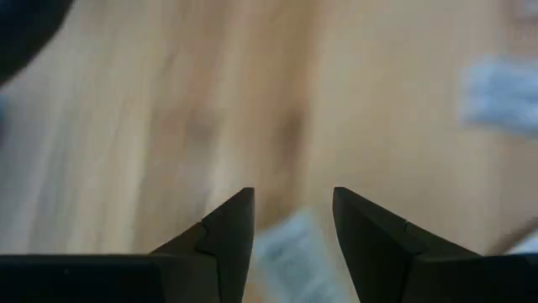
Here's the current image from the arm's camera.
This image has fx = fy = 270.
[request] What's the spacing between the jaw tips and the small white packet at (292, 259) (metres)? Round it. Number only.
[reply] 0.04
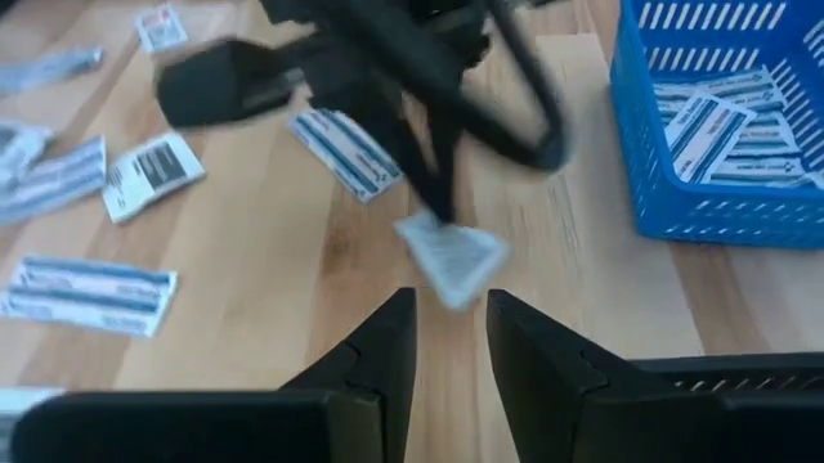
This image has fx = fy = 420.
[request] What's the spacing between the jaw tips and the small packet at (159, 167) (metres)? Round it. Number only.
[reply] 0.23
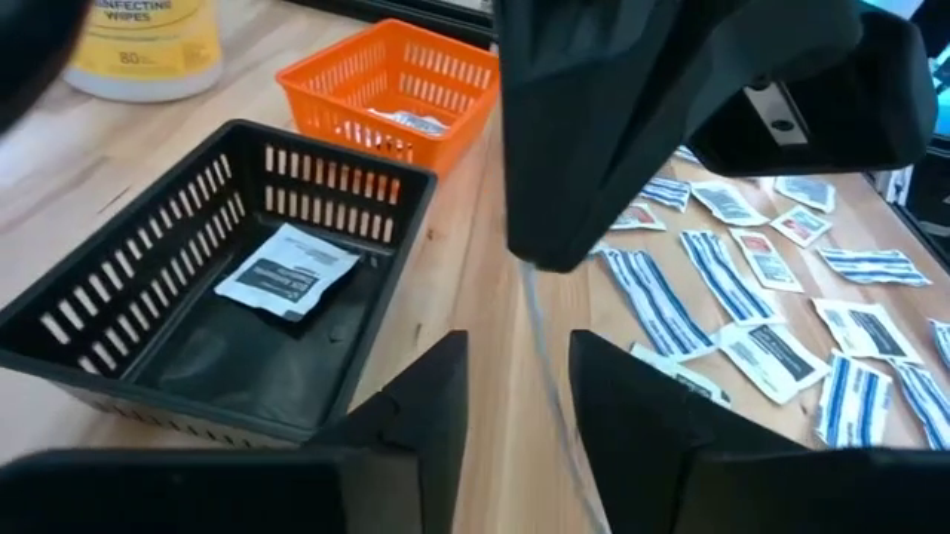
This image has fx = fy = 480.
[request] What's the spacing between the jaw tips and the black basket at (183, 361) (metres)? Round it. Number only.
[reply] 0.17
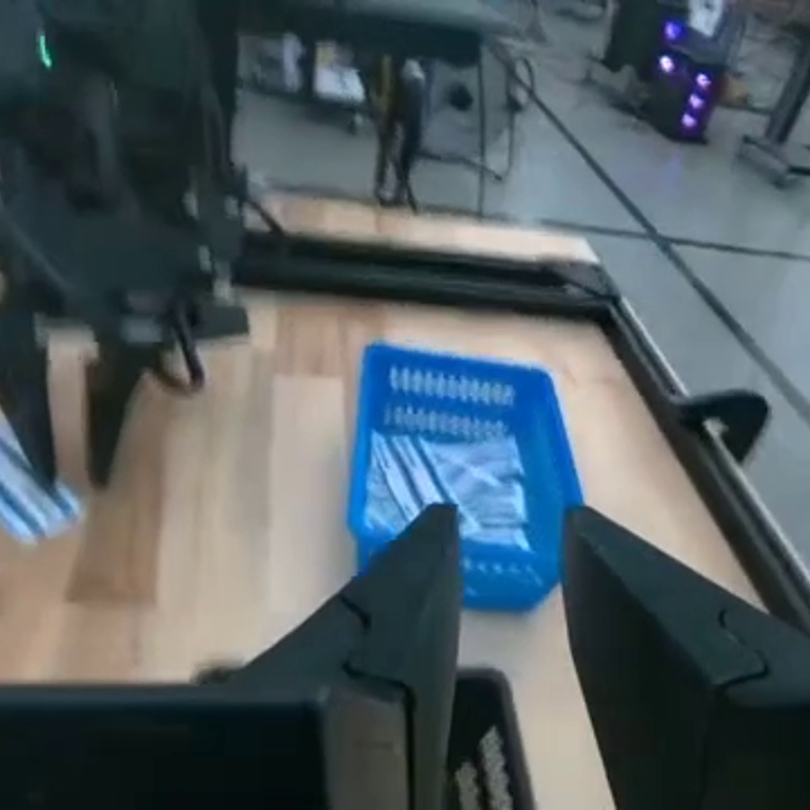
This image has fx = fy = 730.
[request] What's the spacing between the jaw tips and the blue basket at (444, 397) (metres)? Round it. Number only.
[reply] 0.34
